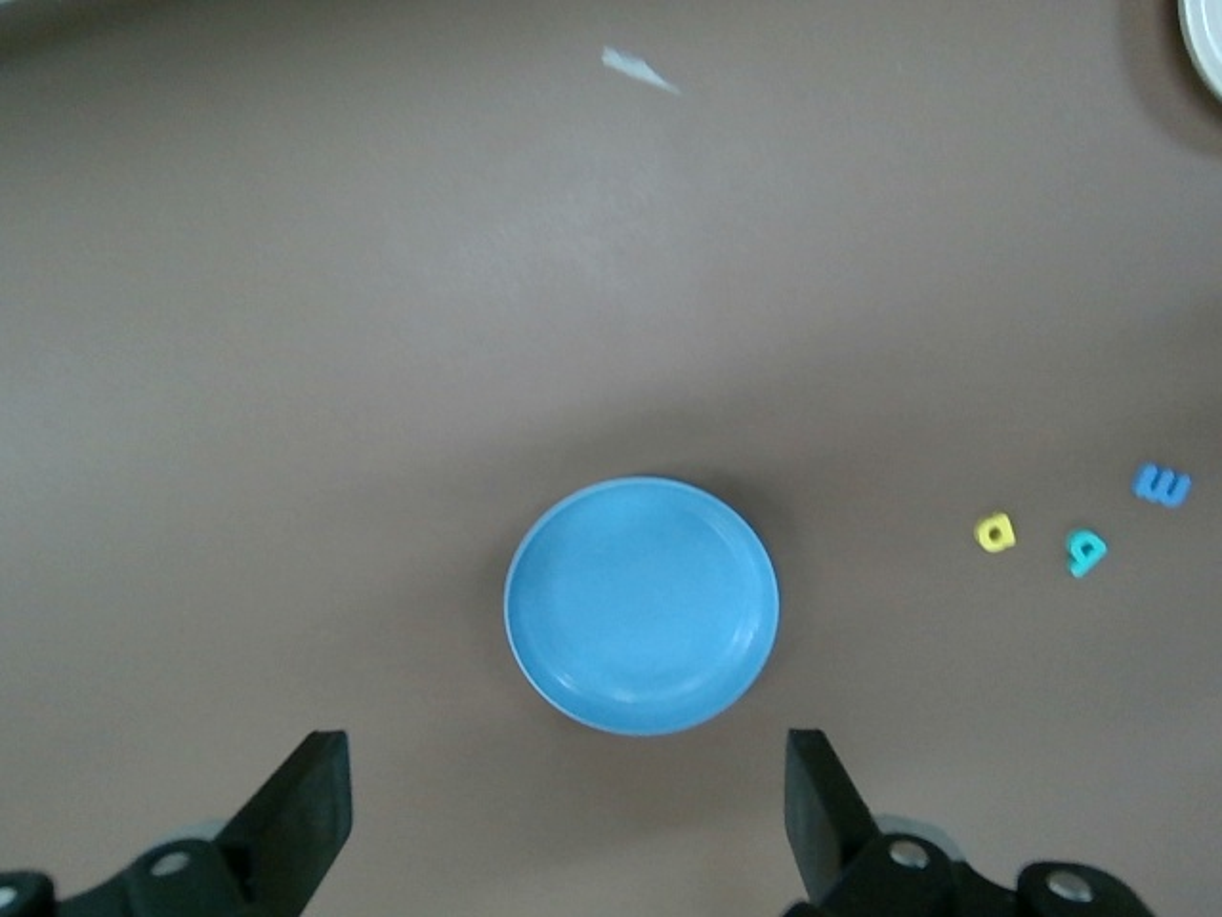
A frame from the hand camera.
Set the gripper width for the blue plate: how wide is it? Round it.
About 0.20 meters.
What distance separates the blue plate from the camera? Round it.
About 0.55 meters.
